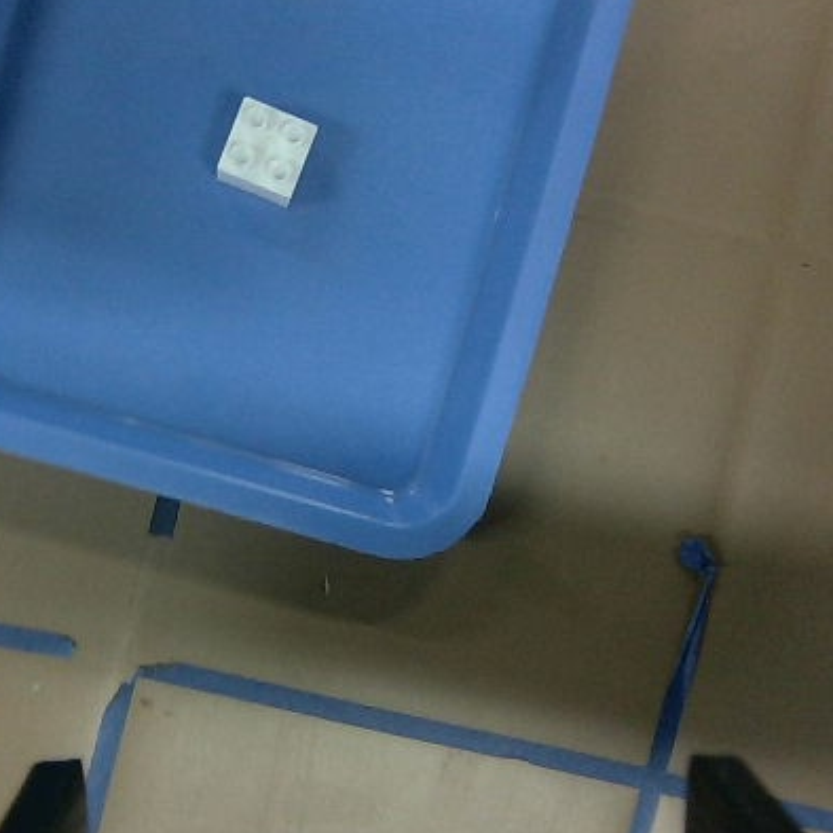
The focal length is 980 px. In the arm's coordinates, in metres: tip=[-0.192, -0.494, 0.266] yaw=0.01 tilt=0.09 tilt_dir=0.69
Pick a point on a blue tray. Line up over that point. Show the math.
Blue tray: pixel (62, 299)
Spot straight below the gripper: (306, 533)
Error right in the image ~ -0.099 m
Error up in the image ~ 0.096 m
Image right, in the arm's axes = (cos(yaw), sin(yaw)) = (cos(0.01), sin(0.01)) = (1.000, 0.010)
Image up, in the arm's axes = (-sin(yaw), cos(yaw)) = (-0.010, 1.000)
Move = error right * image right + error up * image up = -0.099 * (1.000, 0.010) + 0.096 * (-0.010, 1.000) = (-0.100, 0.095) m
Goal = tip + move = (-0.192, -0.494) + (-0.100, 0.095) = (-0.292, -0.399) m
Length of the move = sqrt((-0.100)**2 + 0.095**2) = 0.138 m
Already lined up (within 0.02 m)? 0.138 >= 0.02, so no
